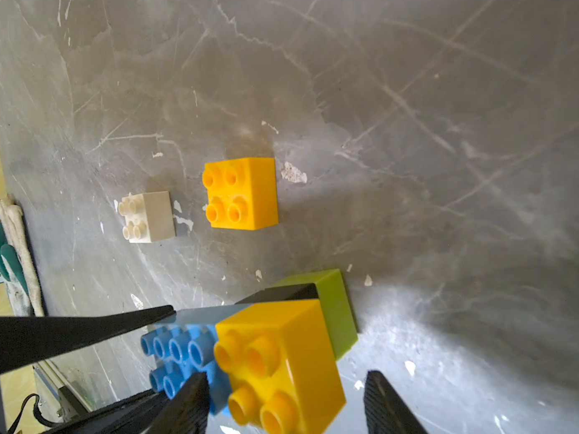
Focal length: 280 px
Which way, right or left in the image, would the blue brick @ 180,340 be shoved if the yellow brick @ 294,397 were pushed straight into it?
Answer:
left
Moving straight at a fixed speed, which of the lime green brick @ 328,280 or the yellow brick @ 294,397 would take the camera more seconds to touch?
Answer:
the lime green brick
For someone standing across from the camera and looking straight back at it, is the blue brick @ 180,340 to the left or right of the lime green brick @ 328,280?
Answer:
right
Calling sorted(objects, key=lambda o: o.y) on pixel coordinates with y pointing down, which is last, the lime green brick @ 328,280 or the yellow brick @ 294,397?
Answer:
the yellow brick
